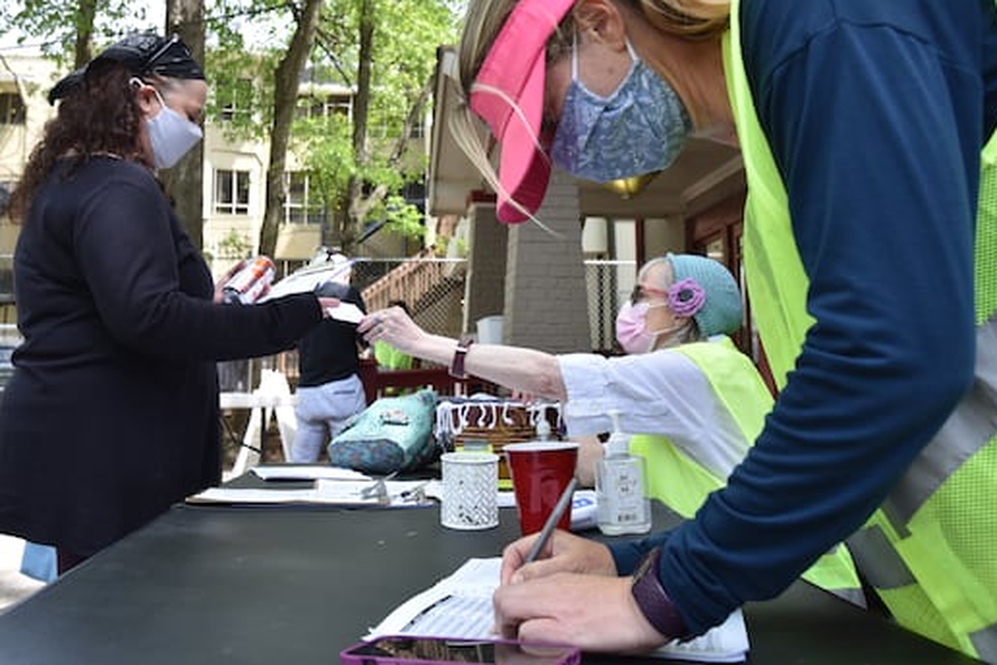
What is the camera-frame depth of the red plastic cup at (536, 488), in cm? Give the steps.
Opposite edges: (534, 441), (534, 534)
Physical span parallel to the image plane: about 17.5 cm
Span in the image = 534 - 441 = 93 px
Focal length: about 910 px
Depth = focal length * physical span / span in the image = 910 * 17.5 / 93 = 171.2 cm
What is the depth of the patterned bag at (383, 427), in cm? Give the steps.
Opposite edges: (327, 448), (435, 427)
Physical span parallel to the image plane: about 34.4 cm
Span in the image = sqrt((435 - 327)^2 + (448 - 427)^2) = 110 px
Depth = focal length * physical span / span in the image = 910 * 34.4 / 110 = 284.6 cm
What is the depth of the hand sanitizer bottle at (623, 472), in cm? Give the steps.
Opposite edges: (616, 411), (621, 535)
Physical span parallel to the image plane: about 26.0 cm
Span in the image = sqrt((621 - 616)^2 + (535 - 411)^2) = 124 px
Depth = focal length * physical span / span in the image = 910 * 26.0 / 124 = 190.8 cm
